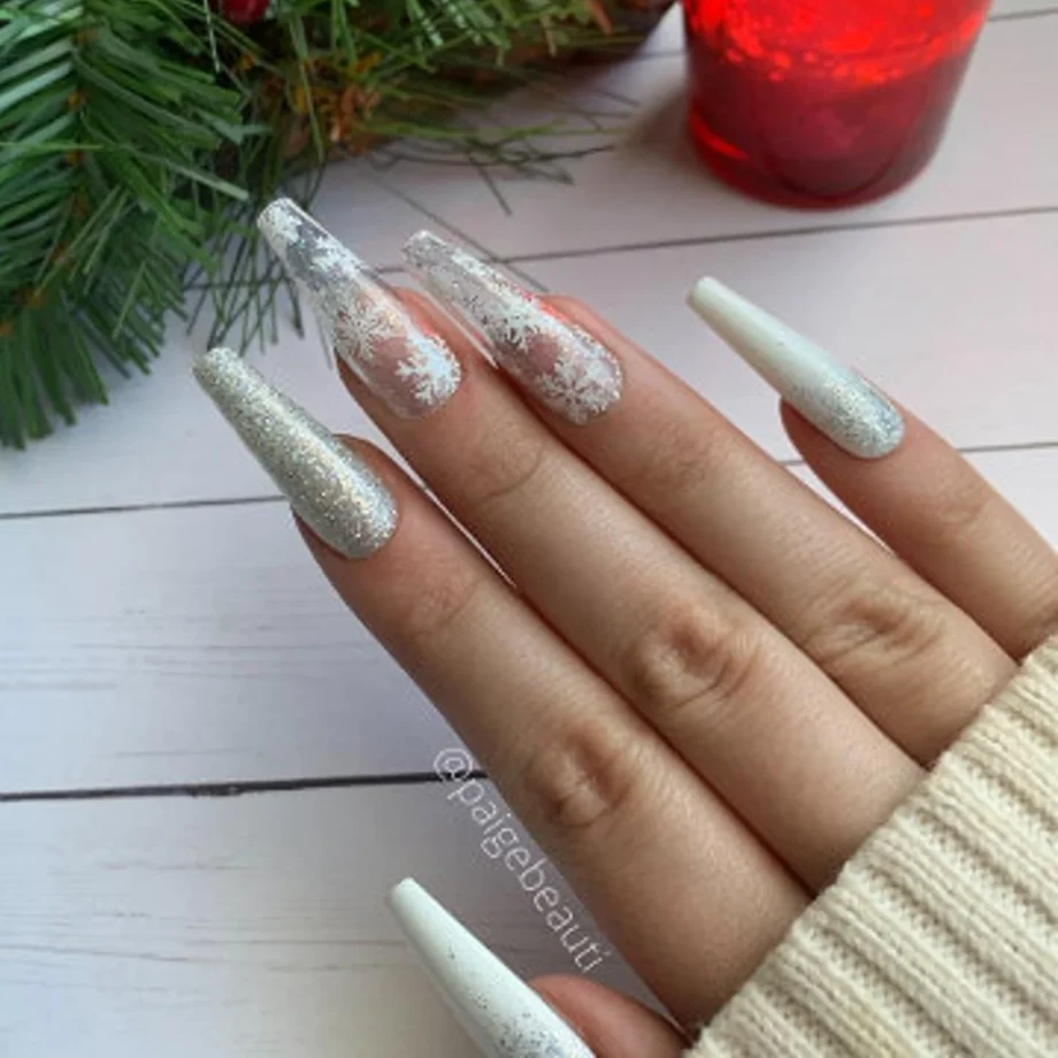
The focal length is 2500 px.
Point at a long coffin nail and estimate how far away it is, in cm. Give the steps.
Pixel: (803, 374)
Endpoints: (695, 286), (897, 447)
Span in pixels = √((897 − 695)² + (447 − 286)²) = 258 px
True span ≈ 3.1 cm
Depth = focal length × true span / span in pixels = 2500 × 3.1 / 258 = 30.0 cm
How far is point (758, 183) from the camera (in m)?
0.37
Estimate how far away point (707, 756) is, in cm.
28.4
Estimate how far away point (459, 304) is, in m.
0.30
